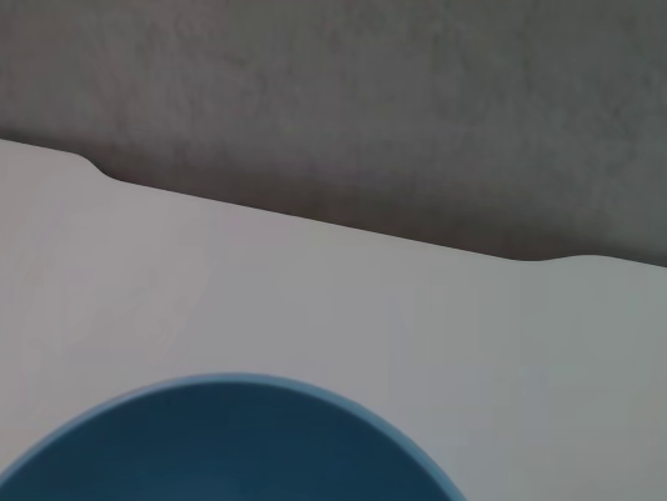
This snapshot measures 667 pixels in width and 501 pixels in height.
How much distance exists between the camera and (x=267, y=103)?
544 millimetres

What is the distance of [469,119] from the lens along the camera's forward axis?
50.5cm

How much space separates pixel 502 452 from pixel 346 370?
9.6cm

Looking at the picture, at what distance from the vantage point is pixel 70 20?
55.1 cm

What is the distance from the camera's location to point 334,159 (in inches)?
21.95

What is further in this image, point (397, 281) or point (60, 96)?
point (60, 96)

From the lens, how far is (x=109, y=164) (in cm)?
63.2

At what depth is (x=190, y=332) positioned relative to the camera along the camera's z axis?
45.3cm

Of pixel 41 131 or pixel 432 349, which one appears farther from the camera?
pixel 41 131

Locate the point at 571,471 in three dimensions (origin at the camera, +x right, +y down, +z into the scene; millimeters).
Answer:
(117, 109, 377)

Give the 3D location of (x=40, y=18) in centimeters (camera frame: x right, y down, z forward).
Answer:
(-21.4, -17.0, 55.8)

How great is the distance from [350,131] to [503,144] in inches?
4.18

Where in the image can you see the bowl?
(221, 492)

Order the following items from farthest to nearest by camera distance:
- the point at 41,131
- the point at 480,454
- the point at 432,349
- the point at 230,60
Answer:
the point at 41,131 → the point at 230,60 → the point at 432,349 → the point at 480,454

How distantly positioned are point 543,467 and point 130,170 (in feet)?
1.343

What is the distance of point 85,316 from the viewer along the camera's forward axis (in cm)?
46.4

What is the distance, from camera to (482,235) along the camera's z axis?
56.0cm

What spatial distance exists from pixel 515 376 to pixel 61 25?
0.402 m
